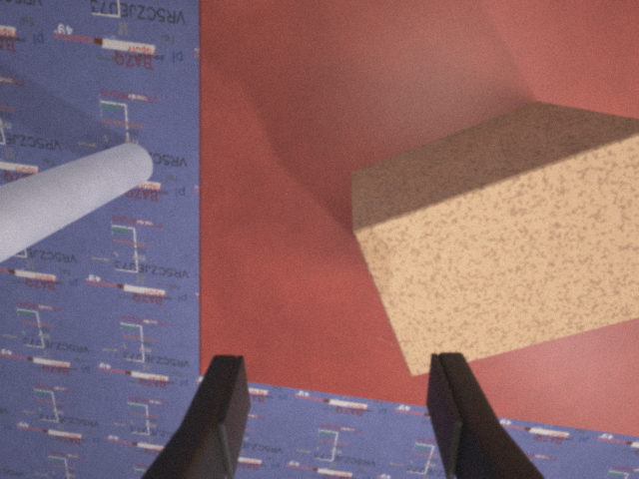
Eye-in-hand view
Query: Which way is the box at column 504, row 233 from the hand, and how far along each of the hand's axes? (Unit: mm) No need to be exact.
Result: right: 62 millimeters; up: 43 millimeters; forward: 30 millimeters
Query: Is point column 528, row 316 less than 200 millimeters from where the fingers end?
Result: yep
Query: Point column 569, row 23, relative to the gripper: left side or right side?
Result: right
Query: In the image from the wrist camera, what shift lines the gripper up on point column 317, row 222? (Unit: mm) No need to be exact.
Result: left: 11 millimeters; up: 7 millimeters
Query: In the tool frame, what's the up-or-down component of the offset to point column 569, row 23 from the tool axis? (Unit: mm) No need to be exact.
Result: up: 118 millimeters
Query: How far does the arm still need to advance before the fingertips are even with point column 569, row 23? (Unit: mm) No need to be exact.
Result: 126 millimeters
